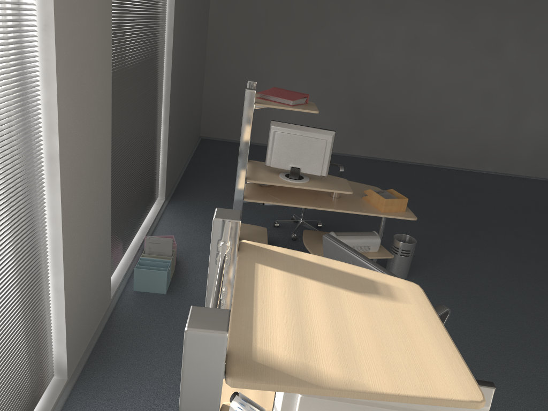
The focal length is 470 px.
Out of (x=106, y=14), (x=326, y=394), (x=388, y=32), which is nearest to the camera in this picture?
(x=326, y=394)

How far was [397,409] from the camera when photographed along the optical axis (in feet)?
3.69

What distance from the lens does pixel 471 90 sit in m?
7.93

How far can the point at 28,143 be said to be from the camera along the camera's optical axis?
199 cm

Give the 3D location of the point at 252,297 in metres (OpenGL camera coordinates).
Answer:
(-0.05, -0.21, -1.06)

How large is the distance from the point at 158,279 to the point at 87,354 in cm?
82

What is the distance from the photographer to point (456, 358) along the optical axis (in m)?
0.95

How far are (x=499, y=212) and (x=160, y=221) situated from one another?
457 centimetres

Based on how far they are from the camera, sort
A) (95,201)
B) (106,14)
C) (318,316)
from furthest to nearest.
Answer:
(95,201) > (106,14) > (318,316)

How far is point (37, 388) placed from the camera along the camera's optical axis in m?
2.39

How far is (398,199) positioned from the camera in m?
3.81

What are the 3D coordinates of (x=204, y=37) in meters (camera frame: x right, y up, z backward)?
(-1.05, 2.52, -7.11)

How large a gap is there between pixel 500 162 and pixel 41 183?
8.08 m

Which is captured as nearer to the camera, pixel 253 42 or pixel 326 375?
pixel 326 375

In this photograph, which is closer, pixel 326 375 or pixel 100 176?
pixel 326 375

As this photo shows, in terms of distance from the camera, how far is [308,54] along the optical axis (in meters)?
7.67

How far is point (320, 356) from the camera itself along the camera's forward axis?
2.96 feet

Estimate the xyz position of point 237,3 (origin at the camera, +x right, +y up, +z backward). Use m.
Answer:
(-0.56, 3.14, -7.37)

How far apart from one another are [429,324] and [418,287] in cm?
16

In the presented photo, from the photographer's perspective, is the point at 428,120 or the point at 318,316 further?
the point at 428,120

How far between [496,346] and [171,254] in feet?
8.52

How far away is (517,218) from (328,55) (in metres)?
3.77

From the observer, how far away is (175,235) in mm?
4585
